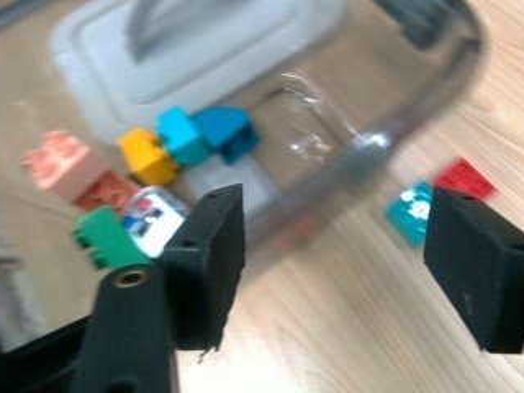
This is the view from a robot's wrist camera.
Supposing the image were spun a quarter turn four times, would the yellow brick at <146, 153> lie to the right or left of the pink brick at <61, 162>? right
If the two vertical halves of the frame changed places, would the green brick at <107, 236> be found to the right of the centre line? yes
